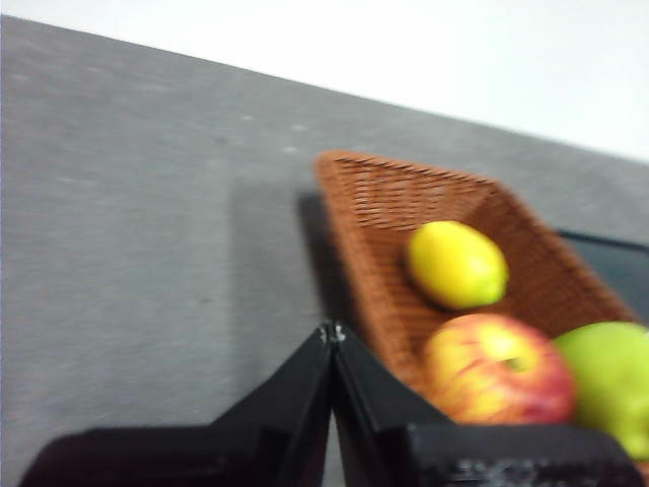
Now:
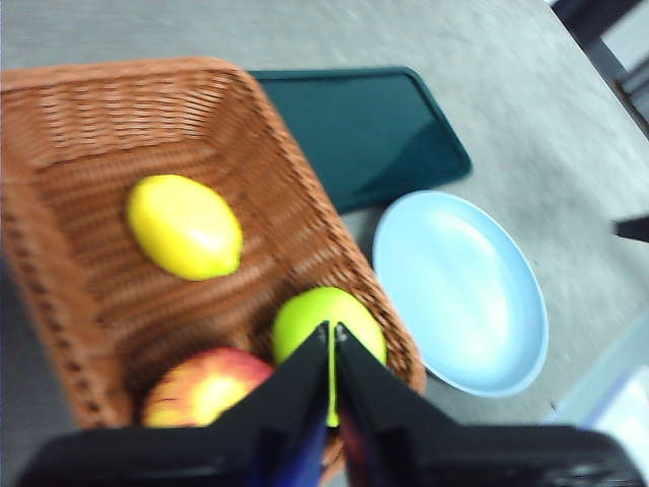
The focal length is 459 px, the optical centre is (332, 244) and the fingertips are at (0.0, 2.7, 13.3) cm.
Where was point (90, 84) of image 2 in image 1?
[395, 170]
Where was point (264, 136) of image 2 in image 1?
[519, 229]
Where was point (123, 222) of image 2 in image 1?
[401, 269]
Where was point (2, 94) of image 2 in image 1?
[341, 160]
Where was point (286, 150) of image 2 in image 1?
[540, 233]
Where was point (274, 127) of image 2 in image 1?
[529, 219]
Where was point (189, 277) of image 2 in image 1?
[455, 303]
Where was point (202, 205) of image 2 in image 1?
[473, 244]
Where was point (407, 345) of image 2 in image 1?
out of view
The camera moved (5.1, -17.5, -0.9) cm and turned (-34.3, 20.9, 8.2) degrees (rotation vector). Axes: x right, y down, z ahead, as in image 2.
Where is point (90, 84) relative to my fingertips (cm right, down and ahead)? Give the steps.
Same point in image 1: (395, 170)
Lens distortion: small
Corrected for the turn = (395, 170) rotated by (34.3, -20.9, -8.2) degrees = (169, -199)
Parallax in y = -199 - 84 = -283 px
Pixels from centre = -199 - 244 = -443 px
Depth = (focal length × move down - pixels from centre × move ahead) / parallax = (459 × (-17.5) - (-443) × (-0.9)) / (-283) = (-8032.5 - 398.7) / (-283) = -8431.2 / (-283) = 29.8 cm
Right of the camera ≈ -15.5 cm
Down from the camera ≈ -10.3 cm
From the fingertips = (right, down, depth) - fingertips = (-15.5, -10.3, 29.8) - (0.0, 2.7, 13.3) = (-15.5, -13.0, 16.5) cm
Between the fingers? no
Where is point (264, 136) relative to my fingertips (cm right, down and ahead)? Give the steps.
Same point in image 1: (519, 229)
Lens distortion: small
Corrected for the turn = (519, 229) rotated by (34.3, -20.9, -8.2) degrees = (333, -99)
Parallax in y = -99 - 136 = -235 px
Pixels from centre = -99 - 244 = -343 px
Depth = (focal length × move down - pixels from centre × move ahead) / parallax = (459 × (-17.5) - (-343) × (-0.9)) / (-235) = (-8032.5 - 308.7) / (-235) = -8341.2 / (-235) = 35.5 cm
Right of the camera = (x - centre x) × depth / focal length = (264 - 332) × 35.5 / 459 = -5.3 cm
Down from the camera = (y - centre y) × depth / focal length = (136 - 244) × 35.5 / 459 = -8.4 cm
From the fingertips = (right, down, depth) - fingertips = (-5.3, -8.4, 35.5) - (0.0, 2.7, 13.3) = (-5.3, -11.1, 22.2) cm
Between the fingers? no
